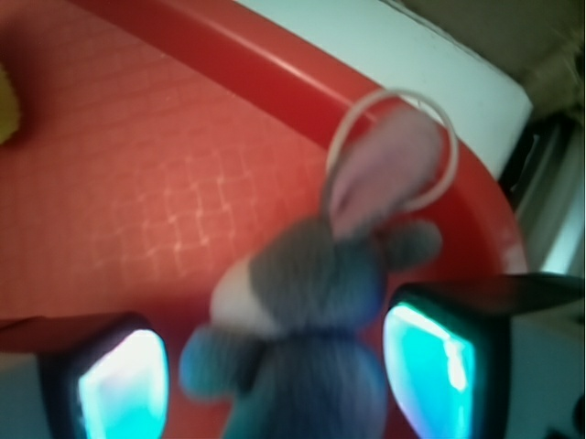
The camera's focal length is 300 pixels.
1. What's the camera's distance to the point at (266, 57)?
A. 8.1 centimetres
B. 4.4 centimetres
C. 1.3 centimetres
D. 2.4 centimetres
A.
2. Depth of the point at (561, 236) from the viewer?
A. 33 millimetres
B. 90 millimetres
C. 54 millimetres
B.
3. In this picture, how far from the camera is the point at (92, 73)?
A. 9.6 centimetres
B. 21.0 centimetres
A.
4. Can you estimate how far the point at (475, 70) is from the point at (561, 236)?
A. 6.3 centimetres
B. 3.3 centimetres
A.
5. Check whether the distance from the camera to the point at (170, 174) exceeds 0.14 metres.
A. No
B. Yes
A.
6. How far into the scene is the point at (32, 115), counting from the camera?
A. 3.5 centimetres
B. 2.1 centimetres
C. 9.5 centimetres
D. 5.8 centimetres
C.
